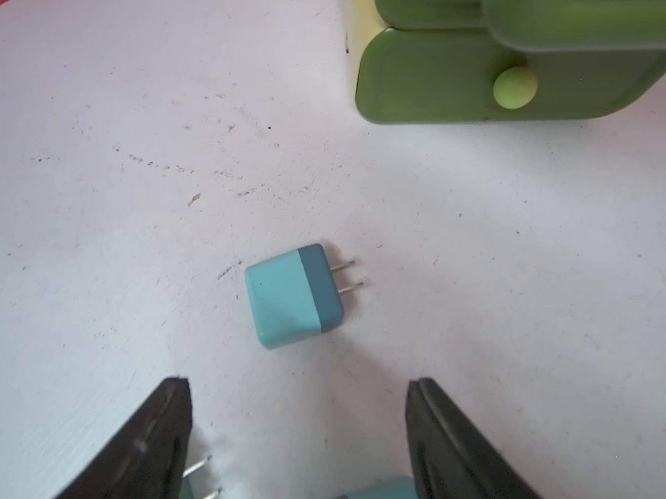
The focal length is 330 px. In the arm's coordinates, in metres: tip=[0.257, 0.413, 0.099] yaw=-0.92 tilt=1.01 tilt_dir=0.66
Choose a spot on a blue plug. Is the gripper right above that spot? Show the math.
Blue plug: pixel (293, 295)
Spot straight below the gripper: (310, 411)
Offset right in the picture ≈ -0.009 m
Offset up in the picture ≈ 0.049 m
Picture right, in the arm's axes = (cos(yaw), sin(yaw)) = (cos(-0.92), sin(-0.92)) = (0.606, -0.796)
Picture up, in the arm's axes = (-sin(yaw), cos(yaw)) = (0.796, 0.606)
Move = offset right * picture right + offset up * picture up = -0.009 * (0.606, -0.796) + 0.049 * (0.796, 0.606) = (0.034, 0.037) m
Target = tip + move = (0.257, 0.413) + (0.034, 0.037) = (0.291, 0.450) m
Distance to move = sqrt(0.034^2 + 0.037^2) = 0.050 m
Lined up (within 0.02 m)? 0.050 >= 0.02, so no
